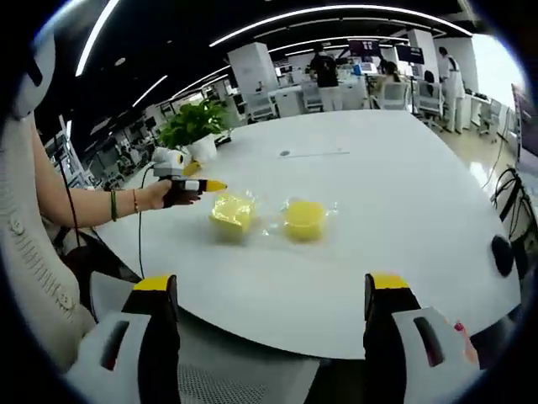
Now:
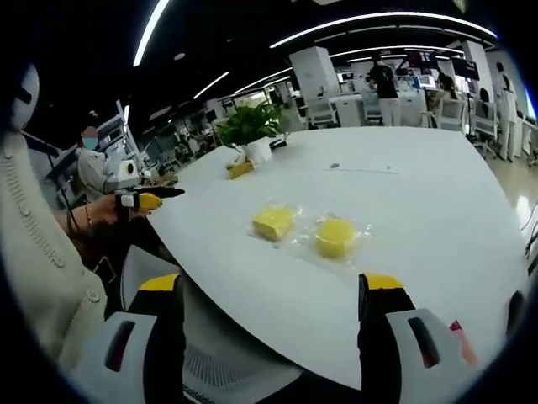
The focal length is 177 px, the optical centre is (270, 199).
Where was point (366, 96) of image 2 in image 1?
[305, 86]
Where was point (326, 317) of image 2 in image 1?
[321, 300]
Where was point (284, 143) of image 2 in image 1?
[229, 139]
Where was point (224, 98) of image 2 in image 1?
[163, 103]
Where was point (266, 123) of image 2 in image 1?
[210, 120]
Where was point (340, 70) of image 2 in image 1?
[277, 64]
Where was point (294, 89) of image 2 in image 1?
[232, 87]
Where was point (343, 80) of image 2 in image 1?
[281, 73]
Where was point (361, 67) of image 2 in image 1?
[300, 60]
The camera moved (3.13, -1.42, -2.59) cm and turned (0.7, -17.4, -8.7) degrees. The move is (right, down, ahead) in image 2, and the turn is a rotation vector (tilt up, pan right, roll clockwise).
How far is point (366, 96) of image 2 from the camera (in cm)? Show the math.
In image 1: (305, 86)
Lens distortion: too large to triangulate
Depth ≈ 238.0 cm
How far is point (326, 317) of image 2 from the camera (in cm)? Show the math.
In image 1: (321, 300)
Lens distortion: too large to triangulate
Depth ≈ 22.9 cm
